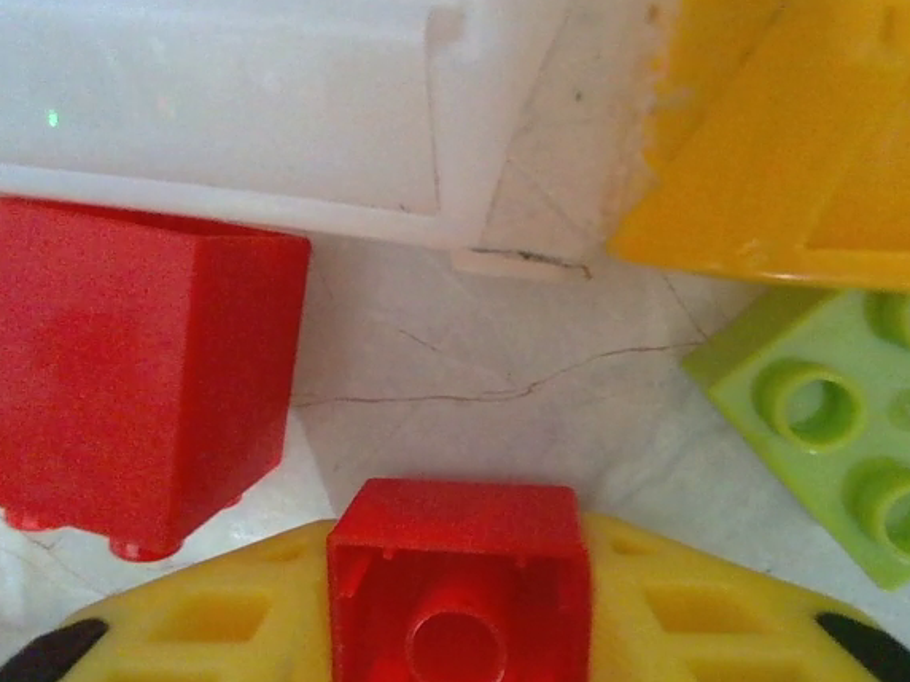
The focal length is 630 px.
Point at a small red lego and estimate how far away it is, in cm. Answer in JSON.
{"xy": [457, 584], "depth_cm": 7.9}
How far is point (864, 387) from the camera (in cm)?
6.9
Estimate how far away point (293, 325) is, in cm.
9.8
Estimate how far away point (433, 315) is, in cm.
9.7
